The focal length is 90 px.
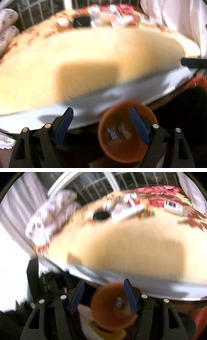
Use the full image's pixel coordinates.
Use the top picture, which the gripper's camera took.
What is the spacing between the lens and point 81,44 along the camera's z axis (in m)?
0.14

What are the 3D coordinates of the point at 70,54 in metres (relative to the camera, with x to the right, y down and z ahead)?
(-0.052, -0.047, 0.125)

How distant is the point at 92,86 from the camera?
125mm

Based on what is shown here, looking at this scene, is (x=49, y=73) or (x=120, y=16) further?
(x=120, y=16)

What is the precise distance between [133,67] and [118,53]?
0.03 meters

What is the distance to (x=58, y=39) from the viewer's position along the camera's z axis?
0.16 meters

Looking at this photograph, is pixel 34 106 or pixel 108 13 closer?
pixel 34 106

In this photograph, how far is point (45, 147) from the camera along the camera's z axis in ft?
0.13

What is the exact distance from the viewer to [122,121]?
0.45 metres

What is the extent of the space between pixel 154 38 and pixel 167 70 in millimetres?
89

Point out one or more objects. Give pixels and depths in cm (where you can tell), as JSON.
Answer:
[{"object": "green wrapper", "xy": [124, 132], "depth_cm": 41.5}, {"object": "blue carton", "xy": [112, 134], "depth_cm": 40.9}, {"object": "white cloth", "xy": [180, 14]}, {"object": "orange bin", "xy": [124, 148]}, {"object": "tan table", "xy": [87, 57], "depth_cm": 12.4}]

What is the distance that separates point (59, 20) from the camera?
0.20 m

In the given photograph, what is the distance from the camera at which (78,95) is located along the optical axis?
0.12 metres

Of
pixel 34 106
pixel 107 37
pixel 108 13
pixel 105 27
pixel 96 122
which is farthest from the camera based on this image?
pixel 96 122

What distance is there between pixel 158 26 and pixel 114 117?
0.58m

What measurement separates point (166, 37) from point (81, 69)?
276 mm

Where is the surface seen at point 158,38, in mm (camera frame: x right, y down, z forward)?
(142, -118, 173)

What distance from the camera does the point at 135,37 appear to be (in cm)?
15.8
